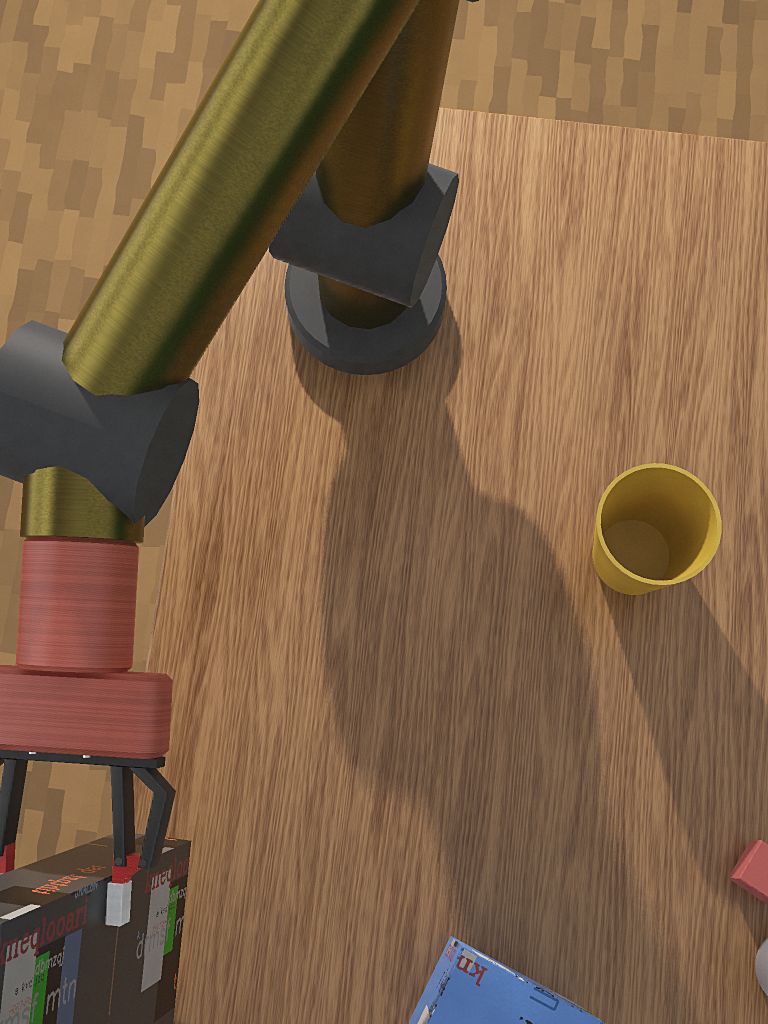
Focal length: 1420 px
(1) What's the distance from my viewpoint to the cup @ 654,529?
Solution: about 108.3cm
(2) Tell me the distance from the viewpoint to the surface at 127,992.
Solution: about 87.4cm
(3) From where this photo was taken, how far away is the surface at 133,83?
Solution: about 207.9cm
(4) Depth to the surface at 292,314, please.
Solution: about 109.4cm
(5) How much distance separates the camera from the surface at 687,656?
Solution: about 106.4cm
